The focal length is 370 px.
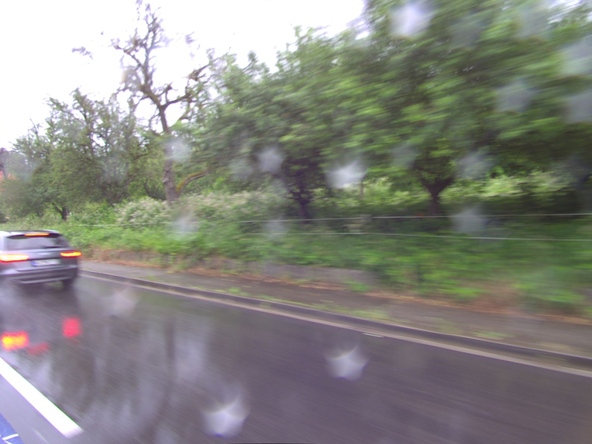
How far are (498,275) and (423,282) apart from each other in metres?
1.25

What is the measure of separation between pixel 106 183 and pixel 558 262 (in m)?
21.4

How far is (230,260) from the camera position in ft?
31.8

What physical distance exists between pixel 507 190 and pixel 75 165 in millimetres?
19106

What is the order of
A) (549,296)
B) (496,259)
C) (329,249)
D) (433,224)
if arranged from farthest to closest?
(433,224), (329,249), (496,259), (549,296)

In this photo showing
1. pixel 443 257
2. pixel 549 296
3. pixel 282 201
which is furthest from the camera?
pixel 282 201

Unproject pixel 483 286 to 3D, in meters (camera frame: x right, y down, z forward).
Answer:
(2.95, 1.00, 6.02)

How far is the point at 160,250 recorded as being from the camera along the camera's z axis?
1194cm

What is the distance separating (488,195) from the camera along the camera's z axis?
37.5 ft

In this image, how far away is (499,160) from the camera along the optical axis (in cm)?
1024

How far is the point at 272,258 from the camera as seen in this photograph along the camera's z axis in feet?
28.8

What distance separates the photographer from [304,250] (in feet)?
28.3

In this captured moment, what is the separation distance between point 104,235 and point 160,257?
488 centimetres

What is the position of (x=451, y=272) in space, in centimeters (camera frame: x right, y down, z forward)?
(269, 86, 662)

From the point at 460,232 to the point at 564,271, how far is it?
2.71 metres

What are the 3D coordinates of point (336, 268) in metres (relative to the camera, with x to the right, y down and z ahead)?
(0.83, 0.95, 7.80)

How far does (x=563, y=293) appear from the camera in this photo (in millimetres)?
5320

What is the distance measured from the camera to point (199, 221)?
13.6 meters

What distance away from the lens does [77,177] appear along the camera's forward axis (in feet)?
65.2

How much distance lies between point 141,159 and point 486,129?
19141mm

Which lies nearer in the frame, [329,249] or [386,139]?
[386,139]

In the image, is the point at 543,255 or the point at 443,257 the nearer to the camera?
the point at 543,255

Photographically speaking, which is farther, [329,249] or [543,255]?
[329,249]
